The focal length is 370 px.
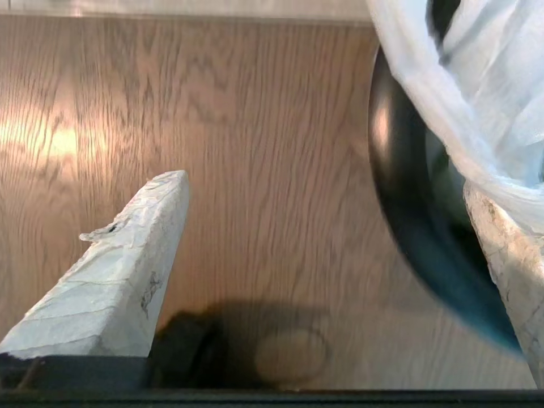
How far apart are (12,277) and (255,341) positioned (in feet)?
1.36

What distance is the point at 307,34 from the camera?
0.45 metres

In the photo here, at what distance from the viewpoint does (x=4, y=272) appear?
626mm

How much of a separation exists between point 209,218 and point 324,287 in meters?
0.19

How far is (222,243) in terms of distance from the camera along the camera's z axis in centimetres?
52.4

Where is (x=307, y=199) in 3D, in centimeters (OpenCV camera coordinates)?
(4.8, -0.6, 48.4)

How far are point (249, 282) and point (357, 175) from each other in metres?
0.21

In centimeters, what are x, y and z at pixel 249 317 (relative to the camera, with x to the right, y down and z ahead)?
(-3.3, 16.4, 53.5)

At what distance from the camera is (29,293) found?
0.62m

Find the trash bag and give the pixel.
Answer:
(518, 107)

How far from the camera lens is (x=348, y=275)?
48.8 centimetres

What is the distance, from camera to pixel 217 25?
47.4cm

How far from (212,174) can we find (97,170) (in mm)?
177

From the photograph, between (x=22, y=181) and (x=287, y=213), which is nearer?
(x=287, y=213)

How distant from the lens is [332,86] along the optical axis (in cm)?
45.3

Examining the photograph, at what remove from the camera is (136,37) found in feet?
1.65
